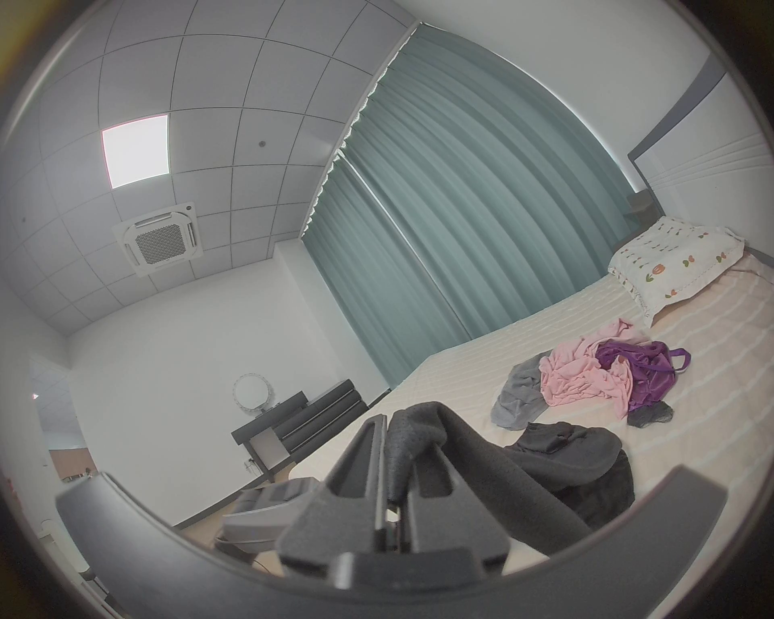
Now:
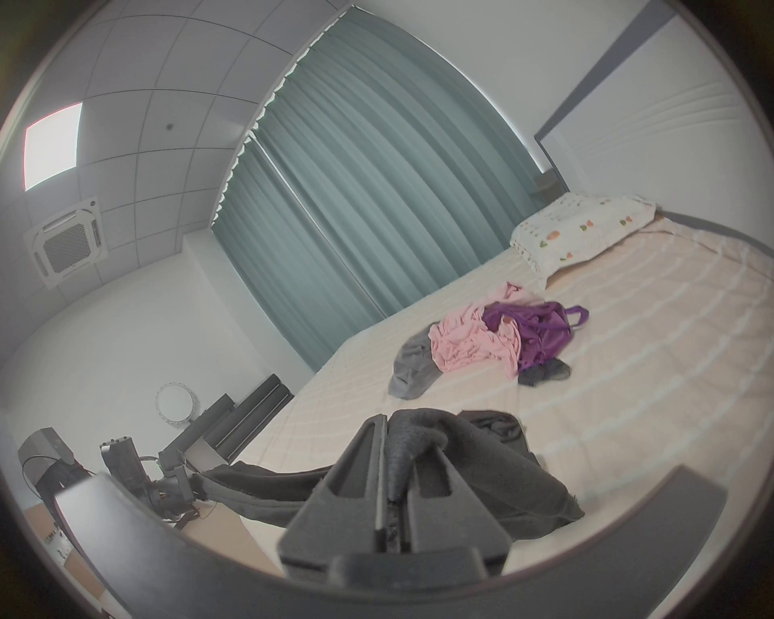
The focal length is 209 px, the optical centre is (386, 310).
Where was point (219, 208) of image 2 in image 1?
[309, 220]
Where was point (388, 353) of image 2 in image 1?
[483, 378]
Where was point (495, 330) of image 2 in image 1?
[607, 368]
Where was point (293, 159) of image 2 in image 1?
[383, 177]
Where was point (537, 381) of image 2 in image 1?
[644, 423]
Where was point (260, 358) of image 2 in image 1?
[339, 364]
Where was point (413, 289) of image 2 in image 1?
[502, 311]
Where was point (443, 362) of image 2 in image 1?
[551, 396]
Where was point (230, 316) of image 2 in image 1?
[315, 320]
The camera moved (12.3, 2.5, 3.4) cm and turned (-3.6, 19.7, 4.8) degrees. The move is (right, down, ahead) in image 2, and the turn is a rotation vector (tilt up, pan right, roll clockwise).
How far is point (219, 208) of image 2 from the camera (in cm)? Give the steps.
Same point in image 1: (309, 220)
Lens distortion: too large to triangulate
Depth by eye ≈ 225.6 cm
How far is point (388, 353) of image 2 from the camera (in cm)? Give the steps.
Same point in image 1: (483, 378)
Lens distortion: too large to triangulate
Depth by eye ≈ 92.8 cm
